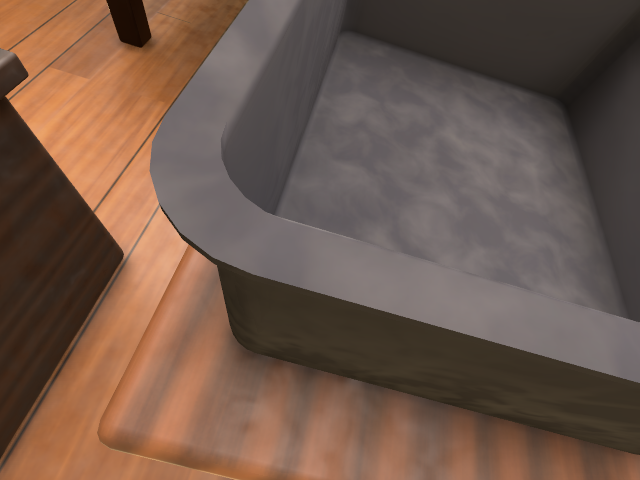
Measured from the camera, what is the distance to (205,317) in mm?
255

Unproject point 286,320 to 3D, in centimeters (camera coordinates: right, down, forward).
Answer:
(-1.6, 3.8, 15.0)

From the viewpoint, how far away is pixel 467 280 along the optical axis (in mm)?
91

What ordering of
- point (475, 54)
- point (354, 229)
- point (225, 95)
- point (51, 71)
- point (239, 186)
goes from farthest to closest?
point (51, 71), point (475, 54), point (354, 229), point (239, 186), point (225, 95)

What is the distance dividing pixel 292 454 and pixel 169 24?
1.470 meters

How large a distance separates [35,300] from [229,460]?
1.615ft

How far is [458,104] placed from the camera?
446 millimetres

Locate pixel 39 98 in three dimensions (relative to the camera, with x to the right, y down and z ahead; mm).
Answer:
(-808, -408, 918)

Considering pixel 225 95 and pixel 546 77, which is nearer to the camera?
pixel 225 95

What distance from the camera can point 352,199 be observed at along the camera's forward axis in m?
0.328

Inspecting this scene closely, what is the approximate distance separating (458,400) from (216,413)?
6.79 inches

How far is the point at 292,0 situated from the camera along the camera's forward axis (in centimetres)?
14.6

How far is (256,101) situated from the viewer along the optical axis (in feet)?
0.399

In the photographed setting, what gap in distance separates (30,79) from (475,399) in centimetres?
134.2

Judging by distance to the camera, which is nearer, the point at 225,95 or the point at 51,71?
the point at 225,95

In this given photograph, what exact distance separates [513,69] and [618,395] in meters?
0.490

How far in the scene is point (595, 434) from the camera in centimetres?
22.5

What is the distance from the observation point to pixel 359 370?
21.4 cm

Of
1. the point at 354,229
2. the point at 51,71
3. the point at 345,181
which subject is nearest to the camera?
the point at 354,229

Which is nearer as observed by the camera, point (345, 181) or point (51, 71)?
point (345, 181)

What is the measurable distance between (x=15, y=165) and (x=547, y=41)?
0.724m

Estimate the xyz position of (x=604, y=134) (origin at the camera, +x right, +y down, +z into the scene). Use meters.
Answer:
(0.363, -0.134, 0.406)

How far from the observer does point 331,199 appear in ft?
1.060
